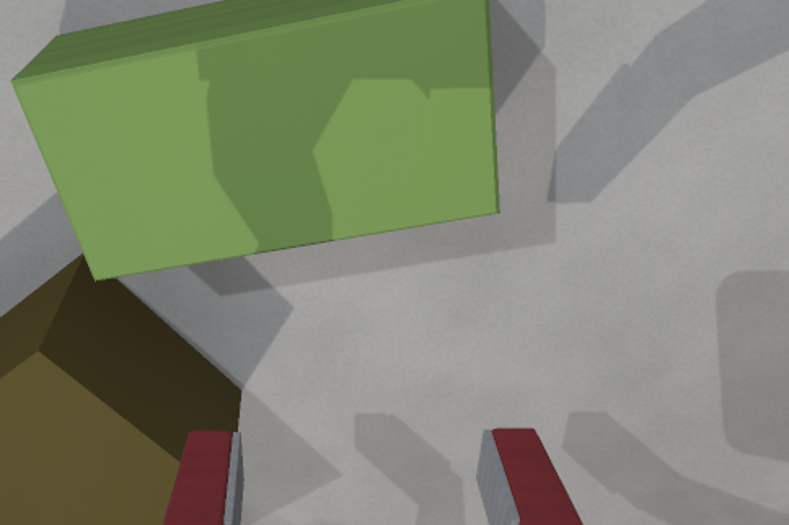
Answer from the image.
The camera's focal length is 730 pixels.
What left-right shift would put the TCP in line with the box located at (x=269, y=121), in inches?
0.6 inches to the left

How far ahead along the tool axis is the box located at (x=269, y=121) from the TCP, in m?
0.014 meters

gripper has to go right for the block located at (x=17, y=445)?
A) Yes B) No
B

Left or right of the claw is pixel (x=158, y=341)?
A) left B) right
A

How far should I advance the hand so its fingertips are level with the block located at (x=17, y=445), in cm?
1.0 centimeters

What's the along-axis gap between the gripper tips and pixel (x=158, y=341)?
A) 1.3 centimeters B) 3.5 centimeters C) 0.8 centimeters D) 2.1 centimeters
B

